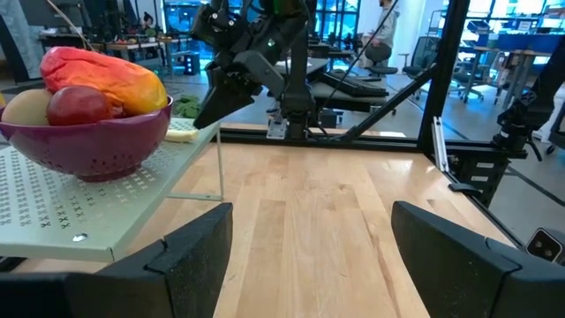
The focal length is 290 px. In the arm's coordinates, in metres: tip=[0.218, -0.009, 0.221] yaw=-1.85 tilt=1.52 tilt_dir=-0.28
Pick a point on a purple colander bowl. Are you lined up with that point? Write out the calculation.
Purple colander bowl: pixel (89, 146)
Going straight down, the gripper lands: below the image
Gap right in the image ≈ -0.165 m
Gap up in the image ≈ 0.117 m
Image right, in the arm's axes = (cos(yaw), sin(yaw)) = (cos(-1.85), sin(-1.85)) = (-0.276, -0.961)
Image up, in the arm's axes = (-sin(yaw), cos(yaw)) = (0.961, -0.276)
Move = gap right · image right + gap up · image up = -0.165 · (-0.276, -0.961) + 0.117 · (0.961, -0.276) = (0.158, 0.126) m
New position = tip + move = (0.218, -0.009) + (0.158, 0.126) = (0.376, 0.117) m
Distance to move = √(0.158² + 0.126²) = 0.202 m
Lined up (within 0.02 m)? 0.202 ≥ 0.02, so no
